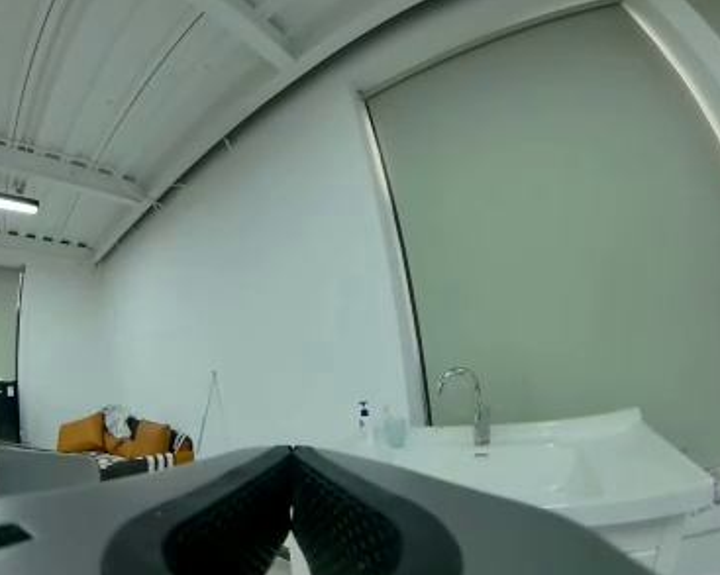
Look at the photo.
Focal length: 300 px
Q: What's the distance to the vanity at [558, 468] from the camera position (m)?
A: Estimated at 0.68 m.
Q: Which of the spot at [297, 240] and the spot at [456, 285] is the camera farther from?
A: It would be the spot at [297, 240].
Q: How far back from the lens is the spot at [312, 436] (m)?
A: 1.26 m or so.
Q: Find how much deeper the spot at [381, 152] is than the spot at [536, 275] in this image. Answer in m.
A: It's 0.39 m deeper.
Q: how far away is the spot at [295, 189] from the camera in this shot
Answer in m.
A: About 1.52 m from the camera.
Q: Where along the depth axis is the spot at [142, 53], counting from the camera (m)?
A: Depth: 1.18 m.
